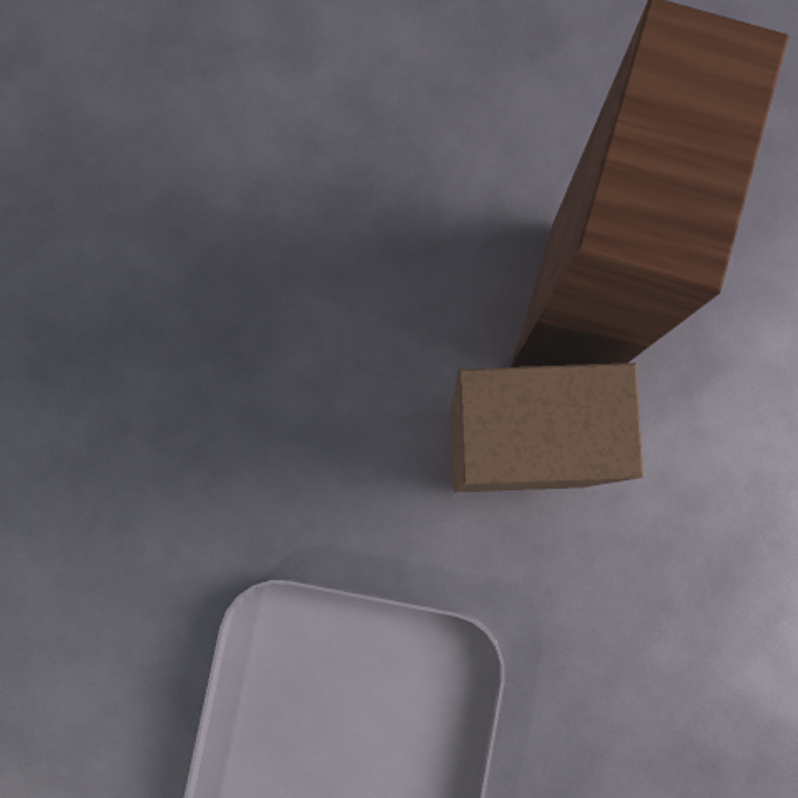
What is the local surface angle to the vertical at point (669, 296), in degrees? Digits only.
0
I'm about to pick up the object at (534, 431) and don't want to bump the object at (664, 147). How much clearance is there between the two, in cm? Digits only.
0.7
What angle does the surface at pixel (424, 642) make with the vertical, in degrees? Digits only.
90
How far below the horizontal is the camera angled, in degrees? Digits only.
83
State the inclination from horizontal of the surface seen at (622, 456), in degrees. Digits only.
0
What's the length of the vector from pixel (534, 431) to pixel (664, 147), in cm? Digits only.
10.3
